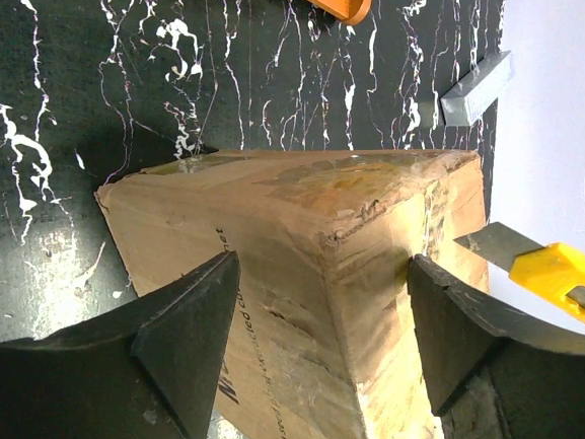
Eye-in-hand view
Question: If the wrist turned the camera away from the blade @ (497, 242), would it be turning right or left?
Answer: Left.

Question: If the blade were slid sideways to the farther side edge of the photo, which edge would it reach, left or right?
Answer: Left.

